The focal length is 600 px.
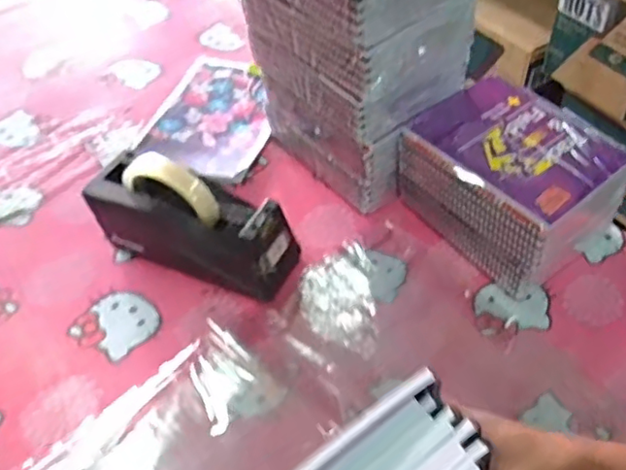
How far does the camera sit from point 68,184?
79.7 cm

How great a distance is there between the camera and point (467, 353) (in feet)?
1.94

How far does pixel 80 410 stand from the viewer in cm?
59.2

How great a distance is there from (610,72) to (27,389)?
128.6 cm

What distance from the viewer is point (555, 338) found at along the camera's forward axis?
56.6 centimetres

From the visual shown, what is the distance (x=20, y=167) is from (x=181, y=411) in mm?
423

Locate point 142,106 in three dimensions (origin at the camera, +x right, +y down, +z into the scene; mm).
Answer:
(-228, -178, 897)

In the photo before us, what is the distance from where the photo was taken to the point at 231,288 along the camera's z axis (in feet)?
2.16

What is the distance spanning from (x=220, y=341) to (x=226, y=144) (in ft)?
0.98

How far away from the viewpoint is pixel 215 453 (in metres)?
0.55

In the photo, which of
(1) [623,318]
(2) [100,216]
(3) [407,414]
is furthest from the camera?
(2) [100,216]

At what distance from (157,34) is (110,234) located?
1.424 feet

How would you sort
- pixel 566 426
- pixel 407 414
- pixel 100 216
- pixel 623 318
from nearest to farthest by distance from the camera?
1. pixel 407 414
2. pixel 566 426
3. pixel 623 318
4. pixel 100 216

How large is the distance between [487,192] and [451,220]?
3.17 inches

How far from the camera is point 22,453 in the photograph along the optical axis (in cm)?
57.5

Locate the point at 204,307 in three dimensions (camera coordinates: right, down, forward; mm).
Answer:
(-107, 77, 653)

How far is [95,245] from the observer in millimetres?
729

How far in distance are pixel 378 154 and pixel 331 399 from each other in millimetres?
261

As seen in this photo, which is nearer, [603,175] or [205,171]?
[603,175]

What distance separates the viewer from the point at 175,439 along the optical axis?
56.7cm

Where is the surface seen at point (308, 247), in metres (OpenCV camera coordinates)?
(-0.001, 0.015, 0.693)

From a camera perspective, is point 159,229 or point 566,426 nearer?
point 566,426

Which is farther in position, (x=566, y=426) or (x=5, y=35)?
(x=5, y=35)
